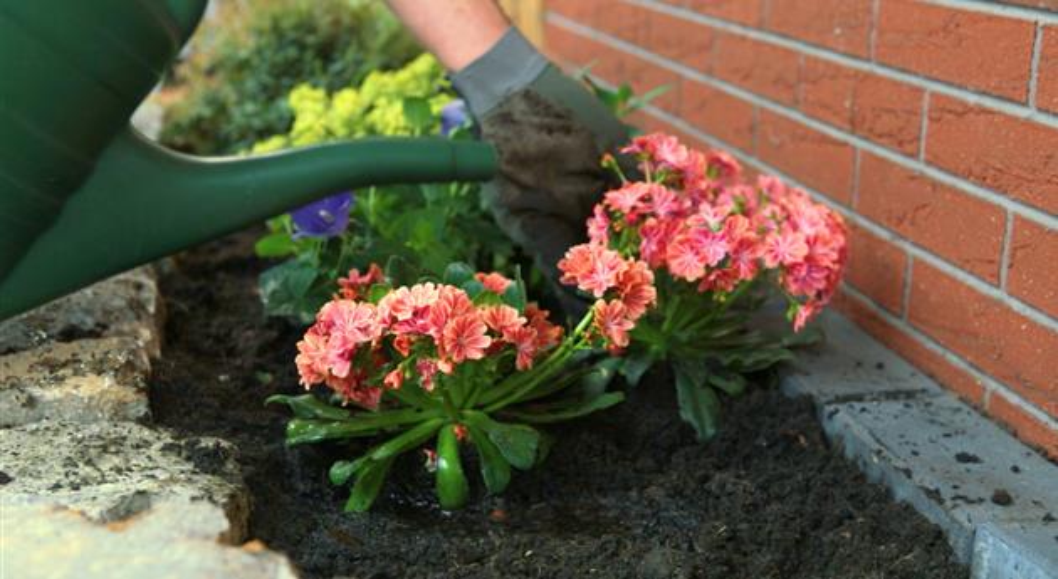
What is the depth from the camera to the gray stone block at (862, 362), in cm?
181.9
